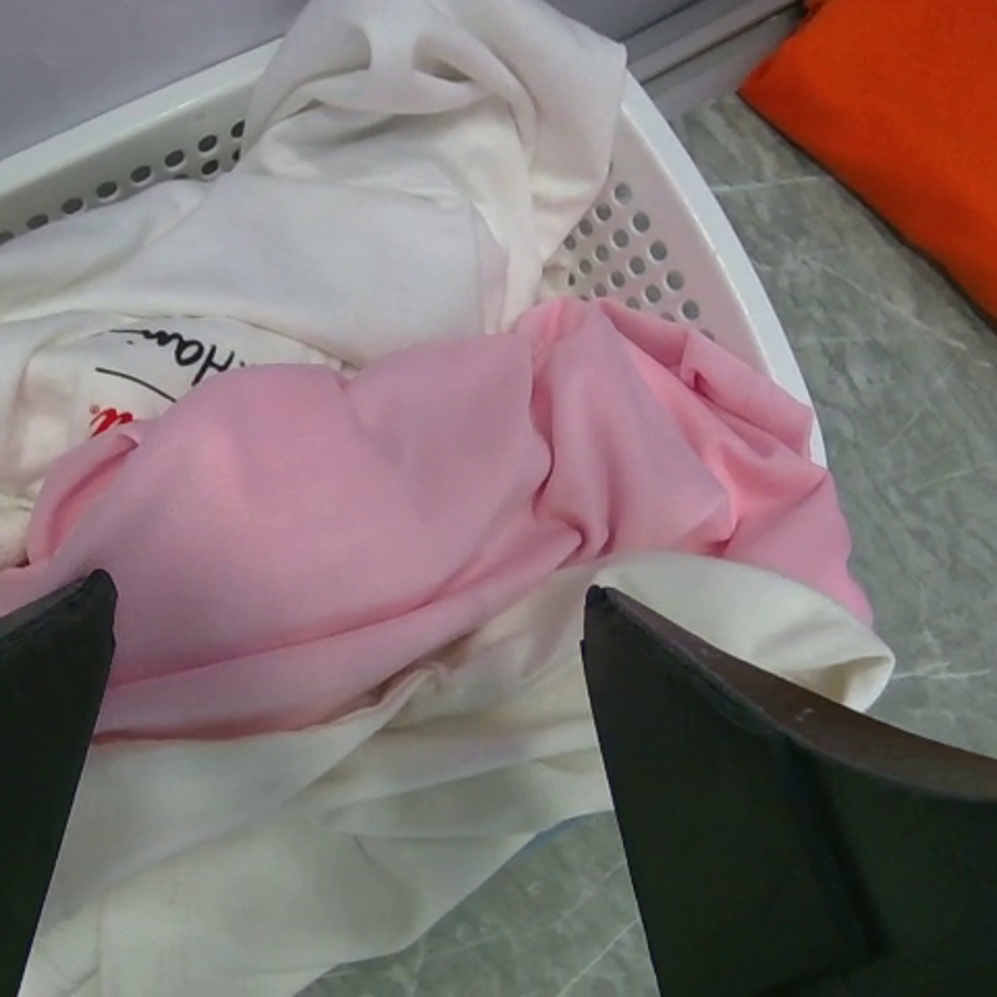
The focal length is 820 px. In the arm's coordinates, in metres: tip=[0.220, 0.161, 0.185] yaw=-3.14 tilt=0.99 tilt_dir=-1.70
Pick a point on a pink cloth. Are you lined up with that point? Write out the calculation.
Pink cloth: at (306, 528)
Where the gripper would land, going straight down: (329, 597)
Offset right in the image ≈ -0.005 m
Offset up in the image ≈ 0.015 m
Image right, in the arm's axes = (cos(yaw), sin(yaw)) = (cos(-3.14), sin(-3.14)) = (-1.000, -0.002)
Image up, in the arm's axes = (-sin(yaw), cos(yaw)) = (0.002, -1.000)
Move = offset right × image right + offset up × image up = -0.005 × (-1.000, -0.002) + 0.015 × (0.002, -1.000) = (0.005, -0.015) m
Goal = tip + move = (0.220, 0.161) + (0.005, -0.015) = (0.225, 0.146) m
Distance to move = √(0.005² + (-0.015)²) = 0.016 m
Lined up (within 0.02 m)? 0.016 < 0.02, so yes
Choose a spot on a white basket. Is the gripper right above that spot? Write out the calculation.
White basket: at (657, 248)
Where the gripper would land, going straight down: (329, 597)
Offset right in the image ≈ 0.123 m
Offset up in the image ≈ 0.121 m
Image right, in the arm's axes = (cos(yaw), sin(yaw)) = (cos(-3.14), sin(-3.14)) = (-1.000, -0.002)
Image up, in the arm's axes = (-sin(yaw), cos(yaw)) = (0.002, -1.000)
Move = offset right × image right + offset up × image up = 0.123 × (-1.000, -0.002) + 0.121 × (0.002, -1.000) = (-0.123, -0.121) m
Goal = tip + move = (0.220, 0.161) + (-0.123, -0.121) = (0.097, 0.040) m
Distance to move = √((-0.123)² + (-0.121)²) = 0.173 m
Lined up (within 0.02 m)? 0.173 ≥ 0.02, so no
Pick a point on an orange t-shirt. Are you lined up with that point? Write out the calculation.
Orange t-shirt: at (914, 98)
Where the gripper would land, going straight down: (329, 597)
Offset right in the image ≈ 0.261 m
Offset up in the image ≈ 0.212 m
Image right, in the arm's axes = (cos(yaw), sin(yaw)) = (cos(-3.14), sin(-3.14)) = (-1.000, -0.002)
Image up, in the arm's axes = (-sin(yaw), cos(yaw)) = (0.002, -1.000)
Move = offset right × image right + offset up × image up = 0.261 × (-1.000, -0.002) + 0.212 × (0.002, -1.000) = (-0.261, -0.213) m
Goal = tip + move = (0.220, 0.161) + (-0.261, -0.213) = (-0.041, -0.052) m
Distance to move = √((-0.261)² + (-0.213)²) = 0.337 m
Lined up (within 0.02 m)? 0.337 ≥ 0.02, so no
